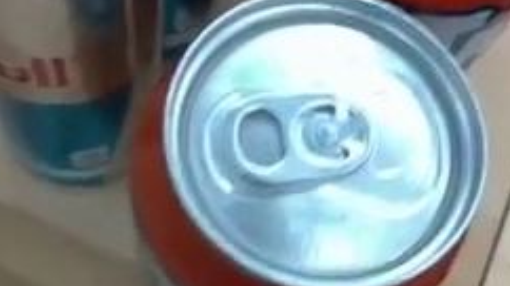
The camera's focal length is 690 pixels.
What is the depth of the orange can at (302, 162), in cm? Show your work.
True size ≈ 6.1 cm
Edges: (133, 167), (484, 157)
Apparent size = √((484 − 133)² + (167 − 157)²) = 351 px
Depth = focal length × true size ÷ apparent size = 690 × 6.1 ÷ 351 = 12.0 cm
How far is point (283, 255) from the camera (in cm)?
11.0
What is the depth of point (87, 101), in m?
0.171
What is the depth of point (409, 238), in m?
0.113
